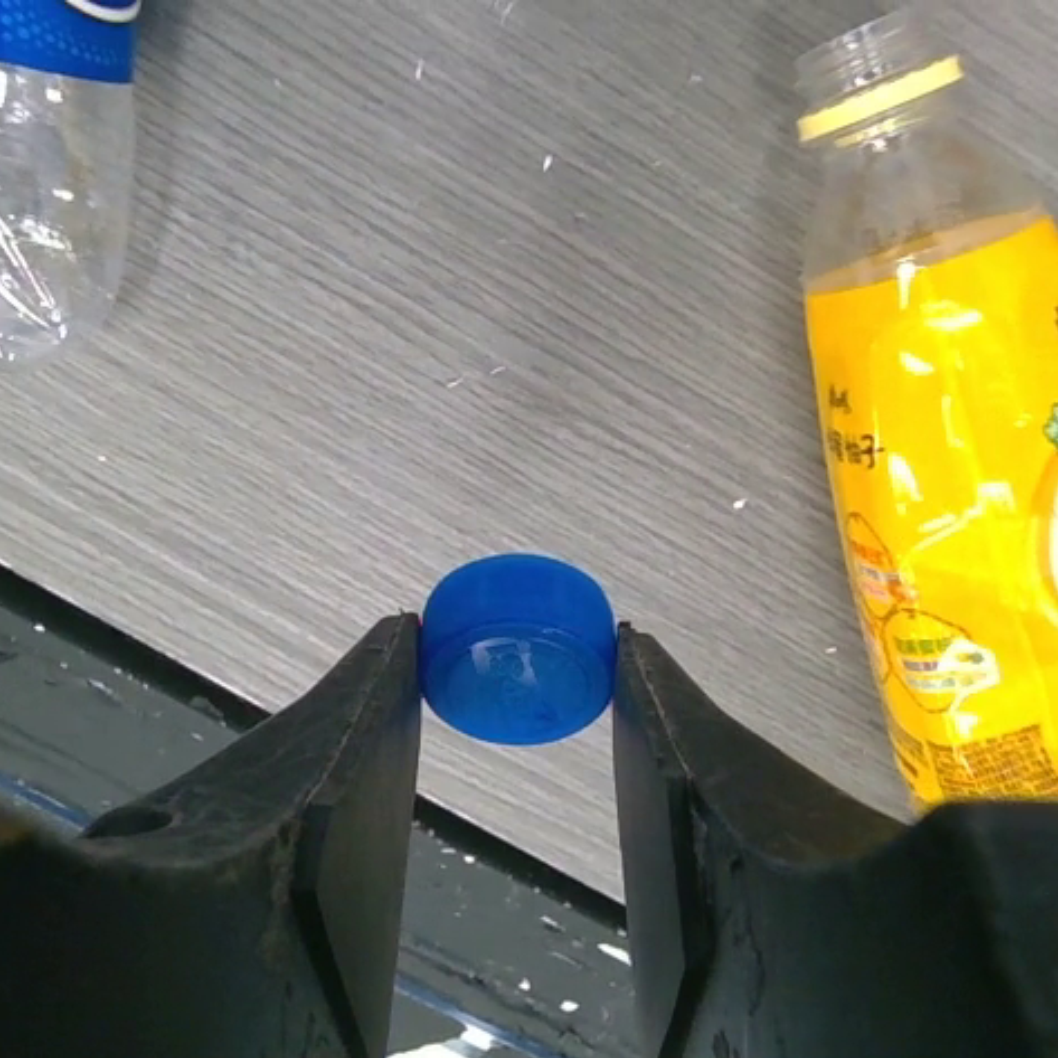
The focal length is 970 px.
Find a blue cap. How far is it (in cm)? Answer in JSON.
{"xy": [520, 620], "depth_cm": 13.6}
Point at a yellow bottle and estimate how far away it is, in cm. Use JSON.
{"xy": [1047, 647], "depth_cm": 19.4}
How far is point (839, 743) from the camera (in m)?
0.270
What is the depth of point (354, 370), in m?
0.242
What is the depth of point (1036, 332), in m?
0.178
